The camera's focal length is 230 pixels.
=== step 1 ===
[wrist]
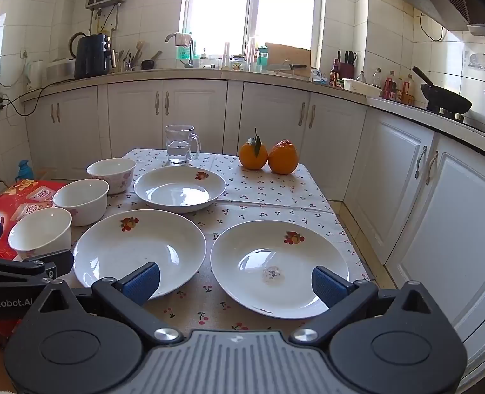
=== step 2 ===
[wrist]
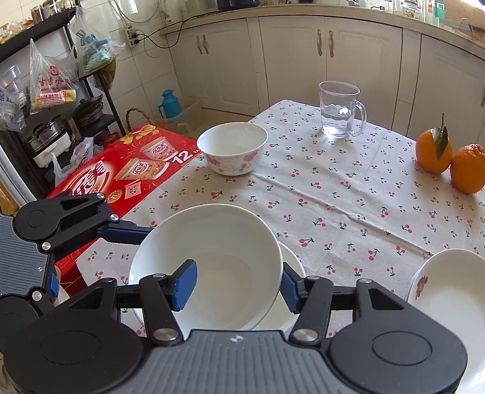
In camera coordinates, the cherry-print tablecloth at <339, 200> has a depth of 0.32 metres.
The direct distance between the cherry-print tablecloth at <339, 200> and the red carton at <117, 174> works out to 0.47 metres.
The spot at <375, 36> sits 0.74 metres from the camera.
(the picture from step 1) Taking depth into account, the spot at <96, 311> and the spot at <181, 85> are 1.35 metres apart.
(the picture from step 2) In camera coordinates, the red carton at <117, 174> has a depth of 0.50 metres.
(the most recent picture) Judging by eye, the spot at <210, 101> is 1.70 metres from the camera.
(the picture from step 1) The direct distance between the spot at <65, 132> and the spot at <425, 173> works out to 2.08 metres.
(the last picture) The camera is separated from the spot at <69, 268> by 0.31 metres.
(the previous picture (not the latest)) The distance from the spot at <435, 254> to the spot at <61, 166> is 2.28 metres.
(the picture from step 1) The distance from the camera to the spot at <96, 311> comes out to 0.07 metres.
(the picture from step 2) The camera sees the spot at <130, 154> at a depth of 0.55 metres.
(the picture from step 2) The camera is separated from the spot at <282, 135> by 0.45 metres.
